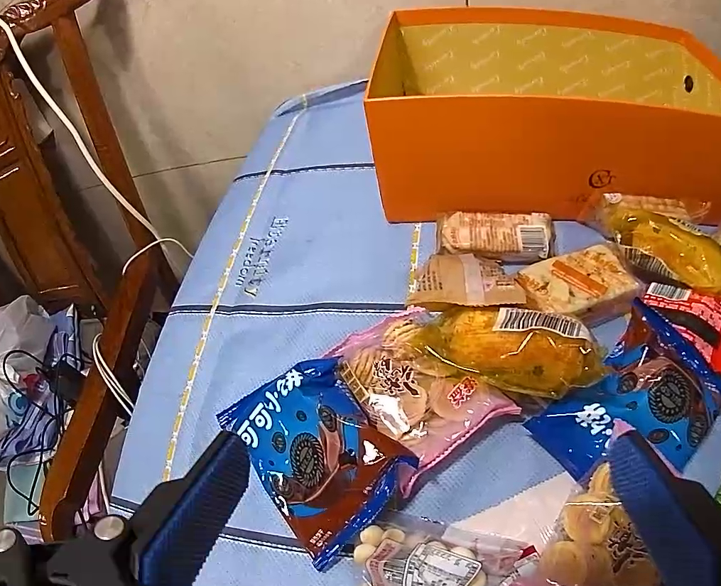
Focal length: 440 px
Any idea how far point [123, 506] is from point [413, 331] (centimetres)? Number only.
23.9
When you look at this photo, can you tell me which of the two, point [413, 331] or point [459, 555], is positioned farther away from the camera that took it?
point [413, 331]
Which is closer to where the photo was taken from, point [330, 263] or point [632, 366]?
point [632, 366]
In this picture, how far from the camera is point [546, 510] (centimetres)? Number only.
19.6
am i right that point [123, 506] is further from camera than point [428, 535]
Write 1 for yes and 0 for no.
1
